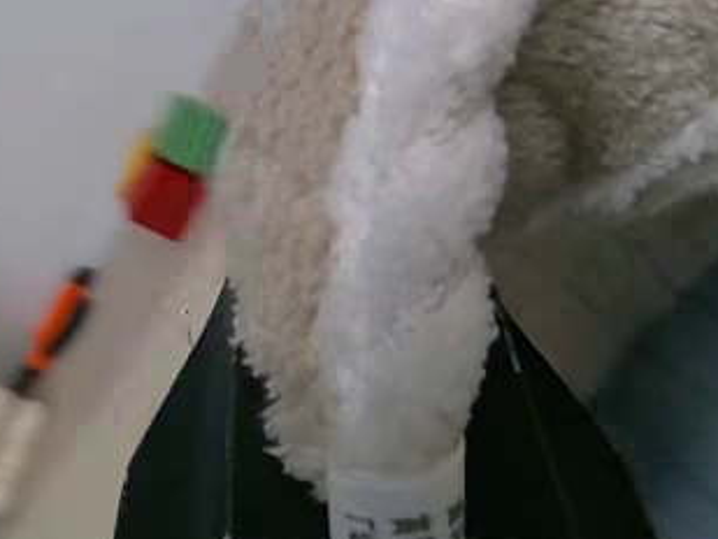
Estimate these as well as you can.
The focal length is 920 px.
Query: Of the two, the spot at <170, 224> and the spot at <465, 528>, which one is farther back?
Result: the spot at <170, 224>
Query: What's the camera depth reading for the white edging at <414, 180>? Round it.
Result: 6 cm
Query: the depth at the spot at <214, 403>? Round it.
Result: 7 cm
